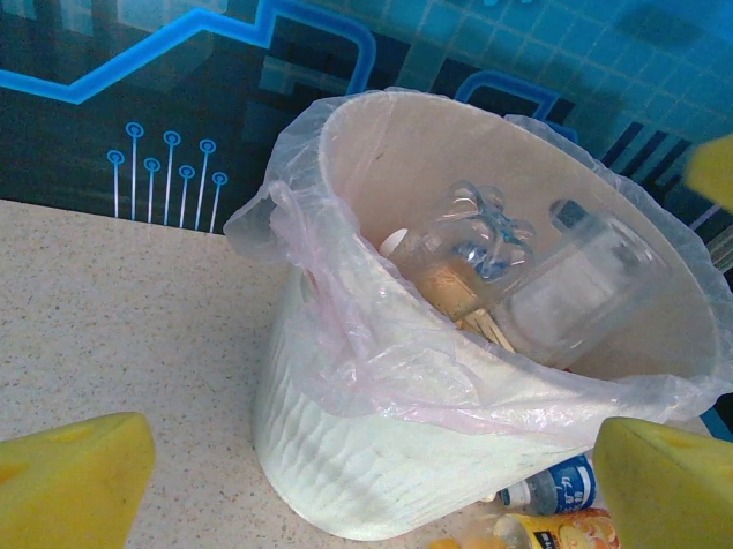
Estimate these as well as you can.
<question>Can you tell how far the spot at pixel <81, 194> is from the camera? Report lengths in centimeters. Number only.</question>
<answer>51.1</answer>
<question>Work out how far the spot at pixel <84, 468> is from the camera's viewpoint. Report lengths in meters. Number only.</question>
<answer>0.073</answer>
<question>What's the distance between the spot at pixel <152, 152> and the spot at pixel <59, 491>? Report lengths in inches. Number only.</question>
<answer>19.2</answer>
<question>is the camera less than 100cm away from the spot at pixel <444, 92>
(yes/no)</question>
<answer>Yes</answer>
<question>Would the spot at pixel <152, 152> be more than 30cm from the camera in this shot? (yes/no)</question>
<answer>Yes</answer>
